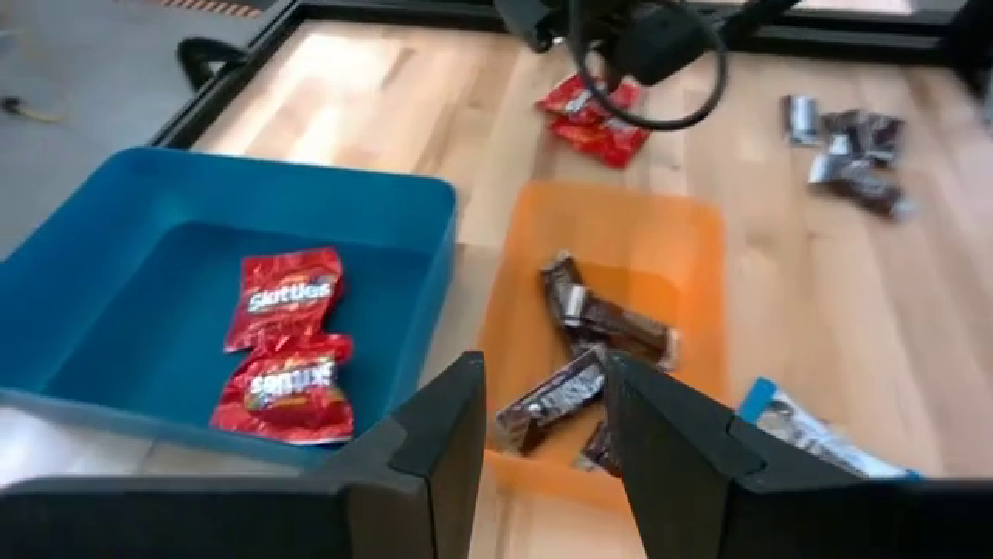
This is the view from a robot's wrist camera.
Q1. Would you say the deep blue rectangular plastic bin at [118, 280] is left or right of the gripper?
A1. left

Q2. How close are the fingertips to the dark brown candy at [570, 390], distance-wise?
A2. 0.191 meters

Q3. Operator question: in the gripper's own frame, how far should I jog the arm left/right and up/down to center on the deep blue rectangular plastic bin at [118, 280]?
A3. 0.287 meters to the left, 0.065 meters down

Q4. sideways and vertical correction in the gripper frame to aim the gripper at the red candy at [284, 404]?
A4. 0.136 meters to the left, 0.110 meters down

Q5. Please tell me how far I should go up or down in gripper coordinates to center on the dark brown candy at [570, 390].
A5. 0.103 meters down

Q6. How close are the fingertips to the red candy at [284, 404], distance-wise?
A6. 0.232 meters

